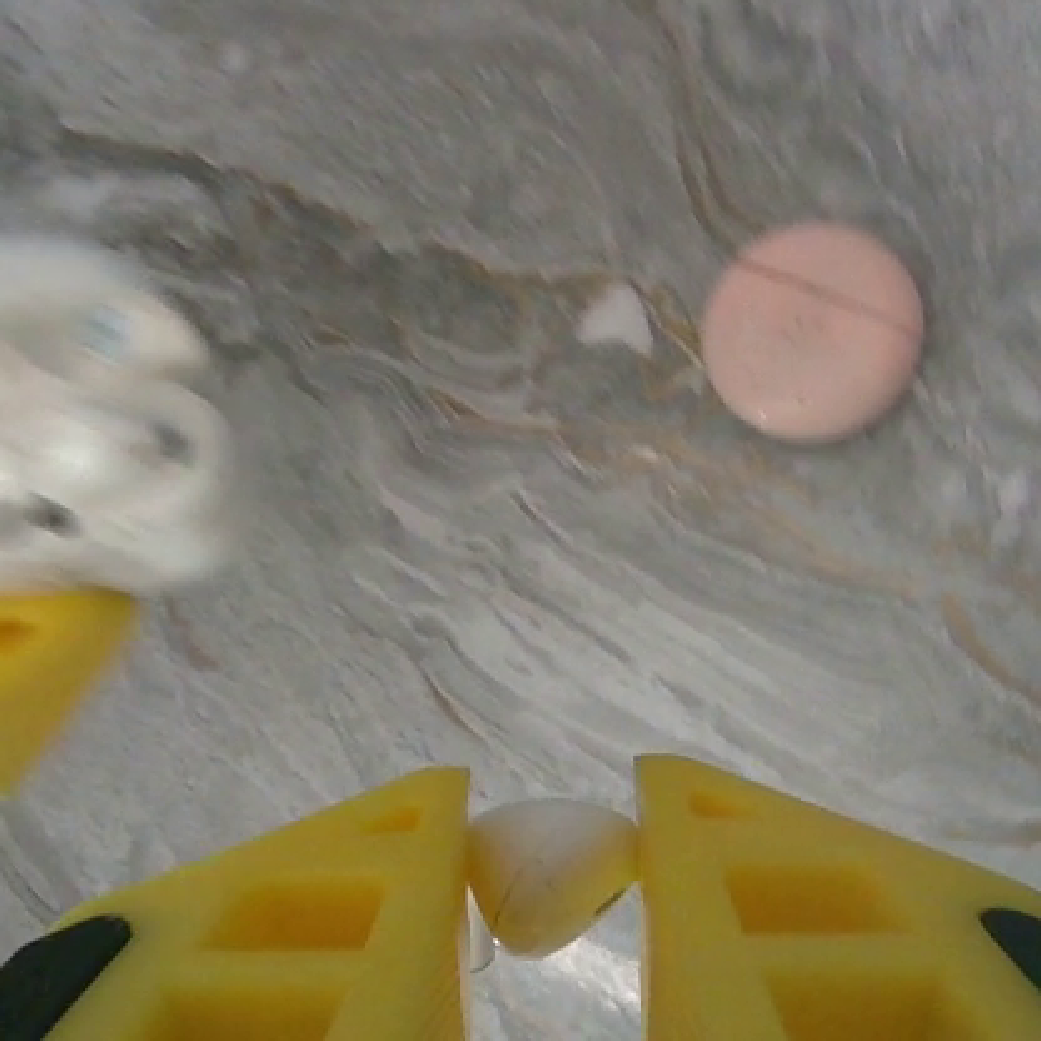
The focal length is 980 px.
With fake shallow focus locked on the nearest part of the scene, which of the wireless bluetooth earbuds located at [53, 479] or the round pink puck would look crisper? the wireless bluetooth earbuds
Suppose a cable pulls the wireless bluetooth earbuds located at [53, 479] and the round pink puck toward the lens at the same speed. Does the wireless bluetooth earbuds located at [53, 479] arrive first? yes
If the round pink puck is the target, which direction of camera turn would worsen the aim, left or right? left
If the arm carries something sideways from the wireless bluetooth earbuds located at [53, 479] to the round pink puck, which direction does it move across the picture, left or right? right
